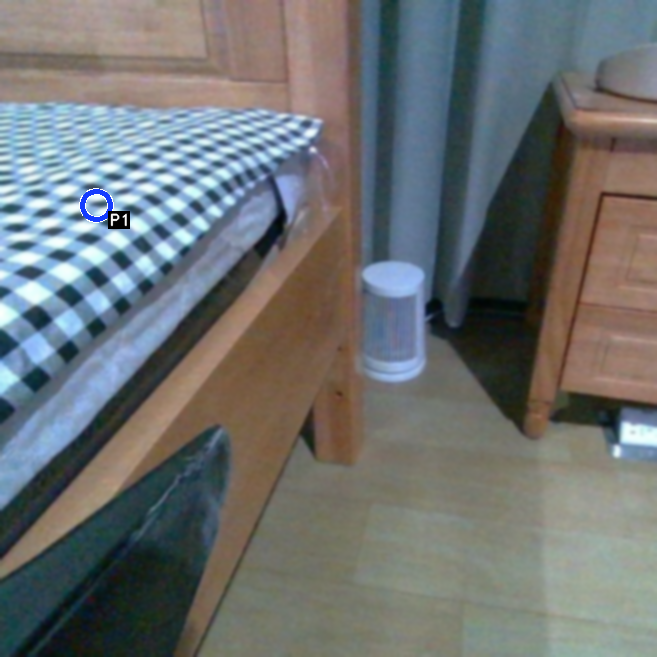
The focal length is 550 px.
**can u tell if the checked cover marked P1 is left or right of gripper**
Left

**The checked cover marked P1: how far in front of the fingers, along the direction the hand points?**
8.3 inches

